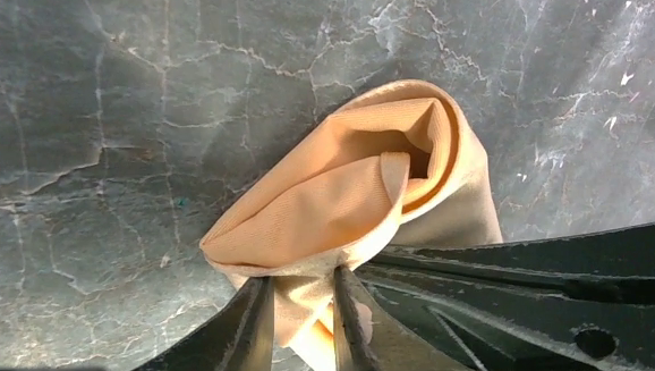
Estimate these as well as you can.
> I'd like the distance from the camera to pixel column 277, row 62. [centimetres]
12.8 cm.
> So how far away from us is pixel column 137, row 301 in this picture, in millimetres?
135 mm.
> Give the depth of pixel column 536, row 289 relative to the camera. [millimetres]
141 mm.
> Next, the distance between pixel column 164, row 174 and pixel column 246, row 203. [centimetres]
2.5 cm.
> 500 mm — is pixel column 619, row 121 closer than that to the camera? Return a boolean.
True
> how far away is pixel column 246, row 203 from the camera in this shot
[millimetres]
138 mm.
